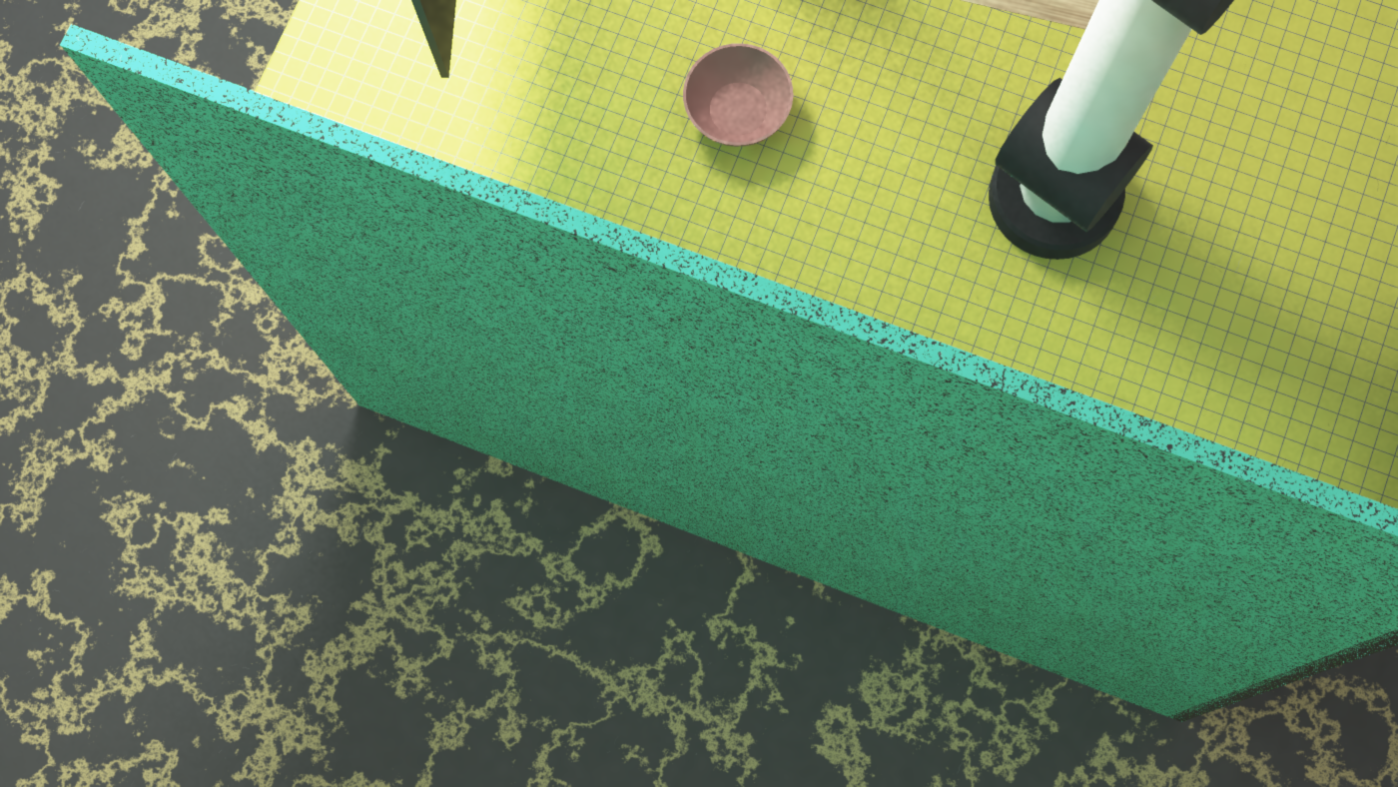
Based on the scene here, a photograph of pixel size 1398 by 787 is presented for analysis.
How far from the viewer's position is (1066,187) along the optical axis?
1.671 m

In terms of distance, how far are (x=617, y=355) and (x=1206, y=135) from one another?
0.636 m

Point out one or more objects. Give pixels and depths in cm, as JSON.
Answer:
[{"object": "bowl", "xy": [738, 94], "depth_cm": 185.2}]

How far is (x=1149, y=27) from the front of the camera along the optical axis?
1.423 m

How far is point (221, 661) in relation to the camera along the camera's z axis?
255.0 centimetres

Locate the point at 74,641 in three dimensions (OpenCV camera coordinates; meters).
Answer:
(-0.882, 0.350, 2.563)

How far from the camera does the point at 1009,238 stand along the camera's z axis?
1.799 meters

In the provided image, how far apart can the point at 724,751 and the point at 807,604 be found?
234mm

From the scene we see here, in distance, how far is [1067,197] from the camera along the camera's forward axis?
1676 millimetres

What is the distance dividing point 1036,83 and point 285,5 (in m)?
1.403

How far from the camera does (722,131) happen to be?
1.841 meters

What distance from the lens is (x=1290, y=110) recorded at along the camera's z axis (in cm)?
183.6

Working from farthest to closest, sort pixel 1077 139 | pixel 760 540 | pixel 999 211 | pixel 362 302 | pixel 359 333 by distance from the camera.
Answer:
pixel 760 540, pixel 359 333, pixel 362 302, pixel 999 211, pixel 1077 139

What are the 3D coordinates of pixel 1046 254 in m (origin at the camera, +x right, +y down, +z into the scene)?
(0.342, -0.137, 1.787)

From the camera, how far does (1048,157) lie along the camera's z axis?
1668 millimetres

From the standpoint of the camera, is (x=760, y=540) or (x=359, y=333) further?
(x=760, y=540)

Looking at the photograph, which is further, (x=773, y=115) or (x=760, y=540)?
(x=760, y=540)

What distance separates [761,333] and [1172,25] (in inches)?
15.99
